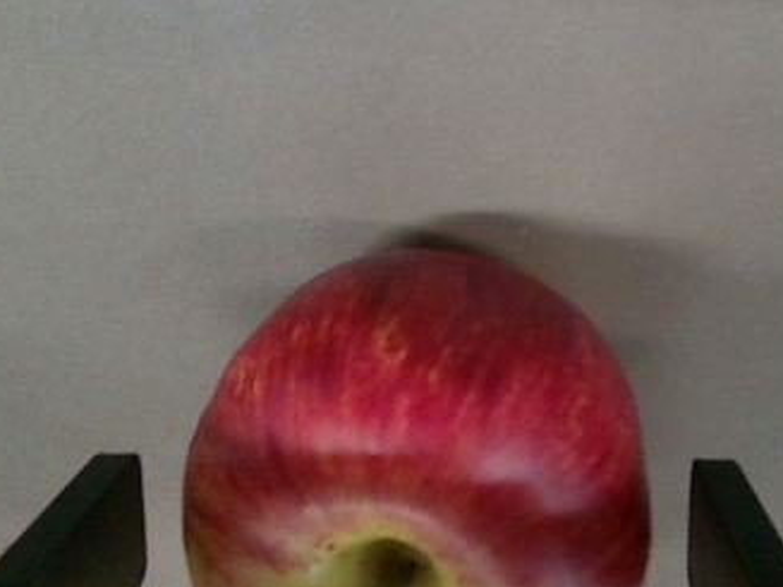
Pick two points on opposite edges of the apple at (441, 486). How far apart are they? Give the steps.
Real span ≈ 6.7 cm
Endpoints: (185, 486), (645, 486)
Span in the image = 645 − 185 = 460 px
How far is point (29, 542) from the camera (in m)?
0.12
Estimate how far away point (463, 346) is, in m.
0.13
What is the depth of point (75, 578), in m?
0.13
